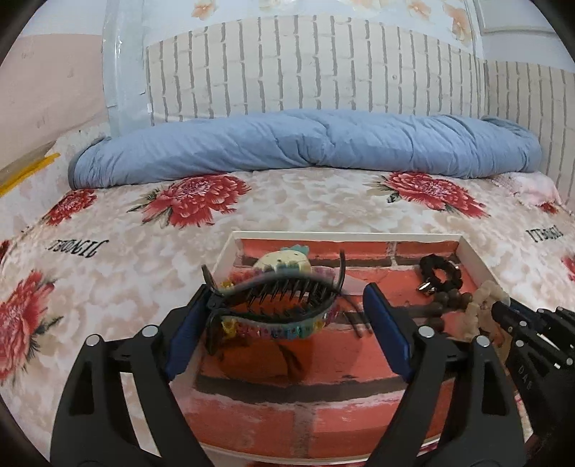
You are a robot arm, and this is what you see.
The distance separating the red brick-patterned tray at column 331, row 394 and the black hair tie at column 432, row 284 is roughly 16.6 cm.
